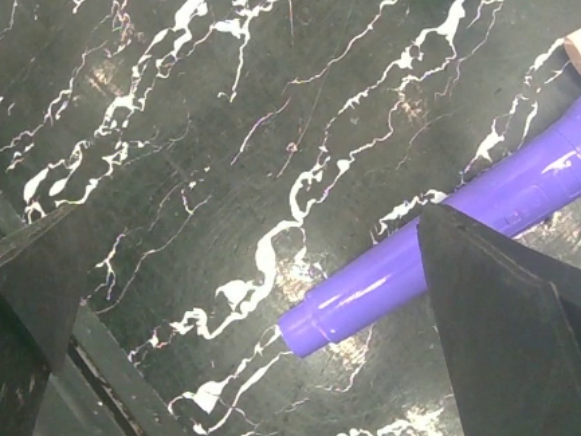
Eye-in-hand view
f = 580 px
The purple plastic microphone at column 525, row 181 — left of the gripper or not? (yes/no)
no
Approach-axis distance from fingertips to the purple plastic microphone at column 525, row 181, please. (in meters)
0.078m
